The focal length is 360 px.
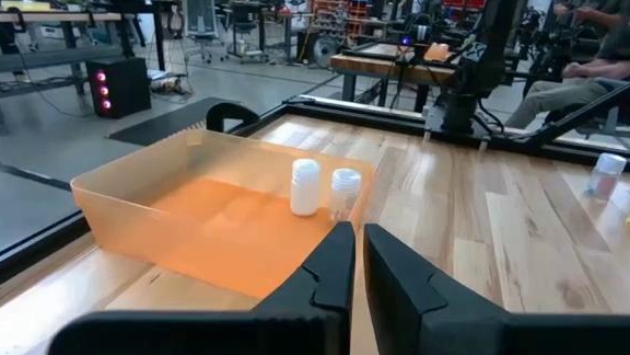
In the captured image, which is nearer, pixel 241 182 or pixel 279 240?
pixel 279 240

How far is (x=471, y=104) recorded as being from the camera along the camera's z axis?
2.209ft

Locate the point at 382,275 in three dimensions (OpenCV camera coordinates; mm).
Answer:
(15, 22, 77)

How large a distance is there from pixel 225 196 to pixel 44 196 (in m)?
2.267

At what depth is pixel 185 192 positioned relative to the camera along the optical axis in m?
0.461

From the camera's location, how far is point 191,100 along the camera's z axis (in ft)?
12.912

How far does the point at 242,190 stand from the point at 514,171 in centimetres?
45.0

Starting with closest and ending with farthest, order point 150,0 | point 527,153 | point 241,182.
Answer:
point 241,182 < point 527,153 < point 150,0

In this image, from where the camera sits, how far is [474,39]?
631 millimetres

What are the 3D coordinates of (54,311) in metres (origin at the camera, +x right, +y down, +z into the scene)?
(-0.204, 0.105, 0.283)

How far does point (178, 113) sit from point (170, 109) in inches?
8.24

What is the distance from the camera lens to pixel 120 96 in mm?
3303

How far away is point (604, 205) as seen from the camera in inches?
19.39

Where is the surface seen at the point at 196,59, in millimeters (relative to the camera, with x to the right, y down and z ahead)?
(-1706, -1695, 5174)

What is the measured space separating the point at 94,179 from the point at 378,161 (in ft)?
1.316

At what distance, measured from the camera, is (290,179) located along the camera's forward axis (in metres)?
0.454

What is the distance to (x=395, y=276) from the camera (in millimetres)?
70

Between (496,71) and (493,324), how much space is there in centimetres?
69.4

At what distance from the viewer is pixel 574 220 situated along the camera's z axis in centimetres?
44.7

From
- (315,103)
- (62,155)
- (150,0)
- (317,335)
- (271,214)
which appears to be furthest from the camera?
(150,0)

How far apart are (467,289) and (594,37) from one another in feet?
5.395

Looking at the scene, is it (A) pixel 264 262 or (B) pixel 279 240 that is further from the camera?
(B) pixel 279 240

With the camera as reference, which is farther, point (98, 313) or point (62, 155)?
point (62, 155)
